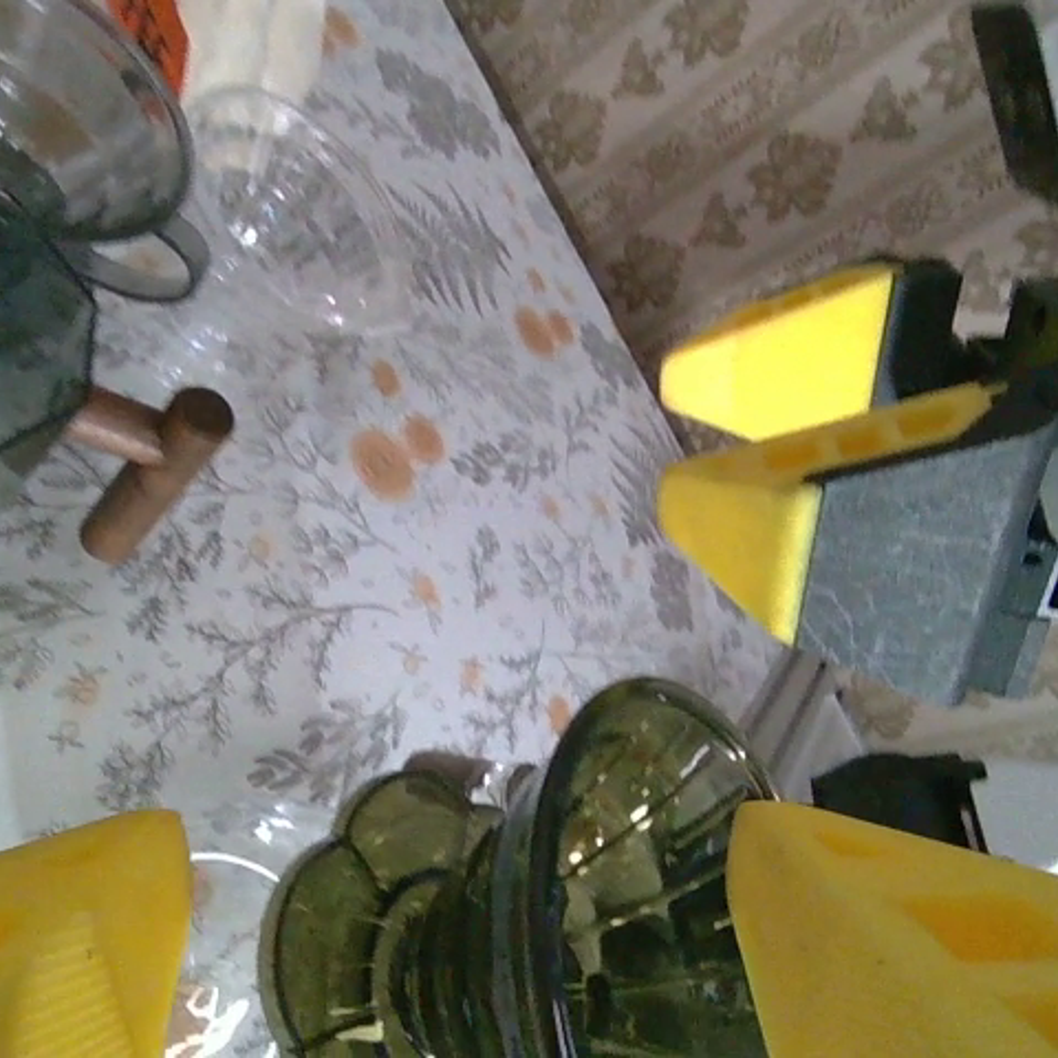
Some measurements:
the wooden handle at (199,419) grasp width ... 1.6 centimeters
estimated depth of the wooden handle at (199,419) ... 23.8 centimeters
